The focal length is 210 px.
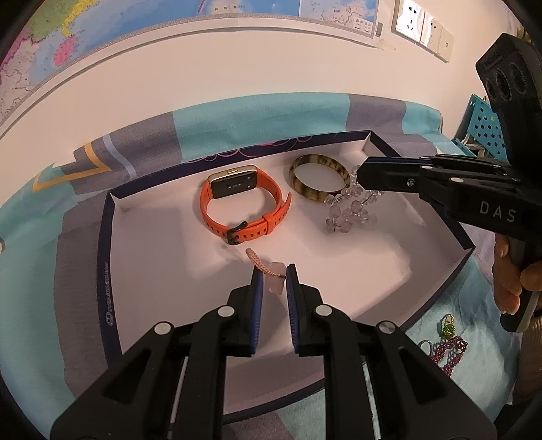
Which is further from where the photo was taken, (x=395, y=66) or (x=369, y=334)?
(x=395, y=66)

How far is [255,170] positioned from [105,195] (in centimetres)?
17.3

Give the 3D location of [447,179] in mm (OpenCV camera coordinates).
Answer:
(87, -19, 75)

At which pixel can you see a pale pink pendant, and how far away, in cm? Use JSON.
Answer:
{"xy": [276, 282], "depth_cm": 13.0}

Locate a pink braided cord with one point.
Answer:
(254, 258)

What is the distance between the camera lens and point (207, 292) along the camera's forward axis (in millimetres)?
131

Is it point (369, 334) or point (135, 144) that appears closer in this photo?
point (369, 334)

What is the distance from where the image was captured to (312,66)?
227 mm

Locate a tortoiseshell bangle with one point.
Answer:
(318, 178)

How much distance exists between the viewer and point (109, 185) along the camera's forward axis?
0.206 metres

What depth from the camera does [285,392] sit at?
0.094 metres

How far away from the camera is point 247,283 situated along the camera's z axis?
0.137 meters

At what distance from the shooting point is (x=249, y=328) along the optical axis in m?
0.072

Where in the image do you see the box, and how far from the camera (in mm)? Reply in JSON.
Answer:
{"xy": [104, 270], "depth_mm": 108}

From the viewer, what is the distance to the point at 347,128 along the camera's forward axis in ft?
1.004

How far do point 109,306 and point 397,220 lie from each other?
0.250 m

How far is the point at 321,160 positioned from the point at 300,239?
102 mm

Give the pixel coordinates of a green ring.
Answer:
[449,328]

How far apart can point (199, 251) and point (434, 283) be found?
8.04 inches

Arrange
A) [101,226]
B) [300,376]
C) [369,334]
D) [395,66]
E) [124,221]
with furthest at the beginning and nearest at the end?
[395,66] > [124,221] > [101,226] > [300,376] > [369,334]

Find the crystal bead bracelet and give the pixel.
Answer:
(349, 210)

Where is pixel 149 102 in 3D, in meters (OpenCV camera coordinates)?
(-0.143, -0.134, 0.182)

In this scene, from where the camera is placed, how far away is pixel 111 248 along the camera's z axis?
12.7 centimetres
